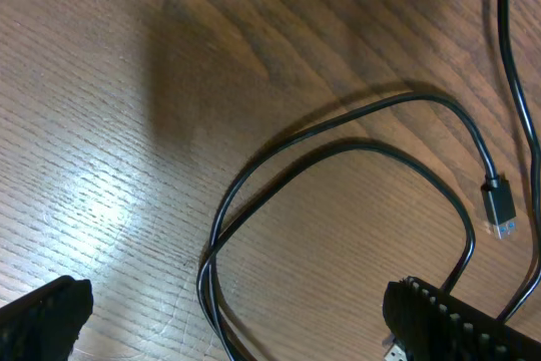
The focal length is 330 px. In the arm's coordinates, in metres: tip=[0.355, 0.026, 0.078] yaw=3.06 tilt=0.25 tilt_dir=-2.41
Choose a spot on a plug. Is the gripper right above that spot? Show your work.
Plug: at (496, 190)
Spot straight below the gripper: (210, 198)
Error right in the image ≈ 0.177 m
Error up in the image ≈ 0.000 m
Image right, in the arm's axes = (cos(yaw), sin(yaw)) = (cos(3.06), sin(3.06)) = (-0.997, 0.082)
Image up, in the arm's axes = (-sin(yaw), cos(yaw)) = (-0.082, -0.997)
Move = error right × image right + error up × image up = 0.177 × (-0.997, 0.082) + 0.000 × (-0.082, -0.997) = (-0.176, 0.015) m
New position = tip + move = (0.355, 0.026) + (-0.176, 0.015) = (0.179, 0.041) m
Length of the move = √((-0.176)² + 0.015²) = 0.177 m
Lined up (within 0.02 m)? 0.177 ≥ 0.02, so no
